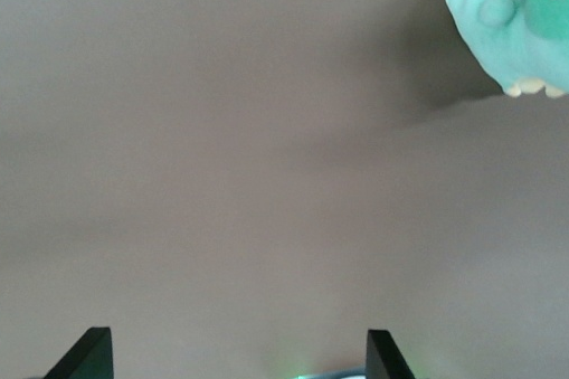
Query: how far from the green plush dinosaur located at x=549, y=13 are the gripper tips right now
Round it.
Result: About 30 cm
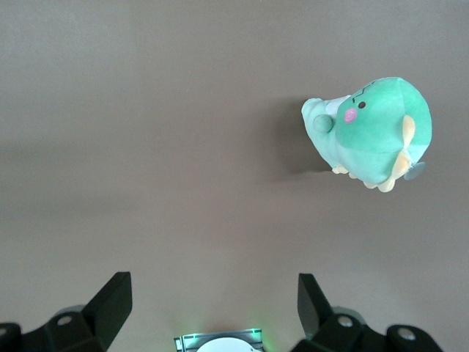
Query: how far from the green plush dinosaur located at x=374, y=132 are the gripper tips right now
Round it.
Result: About 24 cm
